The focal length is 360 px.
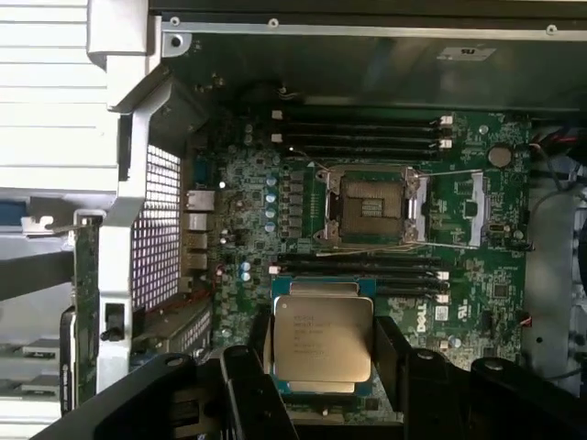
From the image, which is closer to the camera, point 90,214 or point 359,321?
point 359,321

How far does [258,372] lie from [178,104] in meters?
0.18

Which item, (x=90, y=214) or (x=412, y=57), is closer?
(x=412, y=57)

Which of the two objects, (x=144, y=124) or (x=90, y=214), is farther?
(x=90, y=214)

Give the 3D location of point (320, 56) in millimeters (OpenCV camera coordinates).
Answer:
(17, -100, 214)

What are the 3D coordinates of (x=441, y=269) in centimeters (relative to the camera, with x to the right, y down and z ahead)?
(13.7, 4.1, 33.1)

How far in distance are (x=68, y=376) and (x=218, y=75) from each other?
10.18 inches

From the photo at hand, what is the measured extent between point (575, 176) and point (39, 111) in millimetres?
527

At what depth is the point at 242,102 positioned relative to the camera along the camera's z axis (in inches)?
13.08

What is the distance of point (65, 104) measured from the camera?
35.8cm

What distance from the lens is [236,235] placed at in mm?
336

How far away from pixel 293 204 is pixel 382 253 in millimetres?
94

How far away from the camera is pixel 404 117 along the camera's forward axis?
330 mm

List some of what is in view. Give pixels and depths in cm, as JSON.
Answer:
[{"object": "cpu", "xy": [323, 338], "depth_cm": 13.9}]

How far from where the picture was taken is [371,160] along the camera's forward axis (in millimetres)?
332

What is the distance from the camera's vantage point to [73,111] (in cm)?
35.8

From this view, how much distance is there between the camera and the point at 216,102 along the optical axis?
330 millimetres

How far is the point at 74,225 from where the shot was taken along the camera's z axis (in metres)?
0.30
